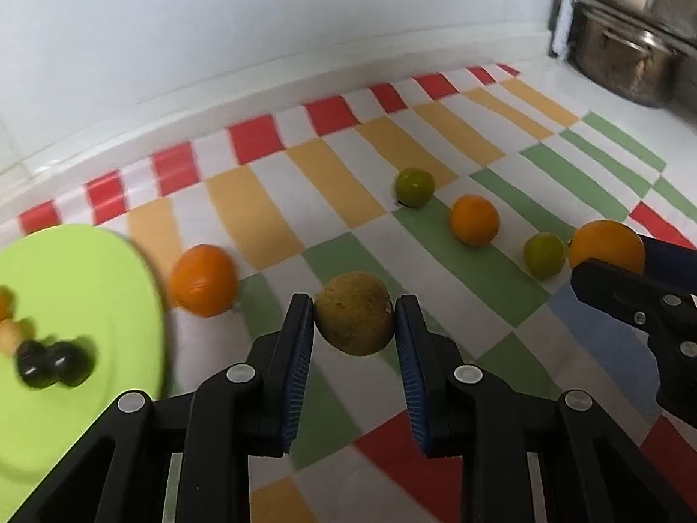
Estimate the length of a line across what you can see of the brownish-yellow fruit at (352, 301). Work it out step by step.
True size ≈ 2.7 cm
Endpoints: (351, 272), (355, 355)
Apparent size = √((355 - 351)² + (355 - 272)²) = 83 px
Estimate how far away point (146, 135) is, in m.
0.260
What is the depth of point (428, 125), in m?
0.335
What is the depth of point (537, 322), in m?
0.188
